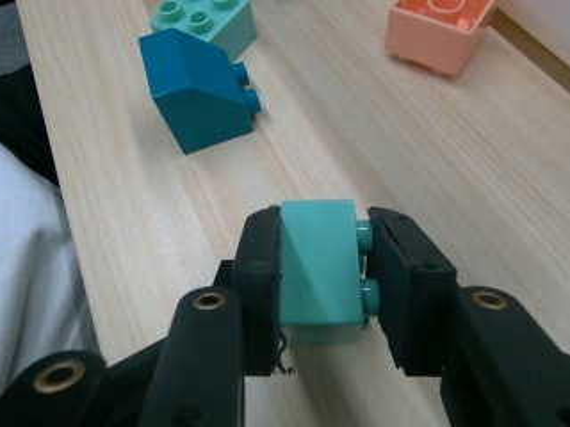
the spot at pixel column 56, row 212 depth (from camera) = 19 cm.
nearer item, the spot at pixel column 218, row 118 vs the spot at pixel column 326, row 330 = The spot at pixel column 326, row 330.
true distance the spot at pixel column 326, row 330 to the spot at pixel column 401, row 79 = 11 cm.
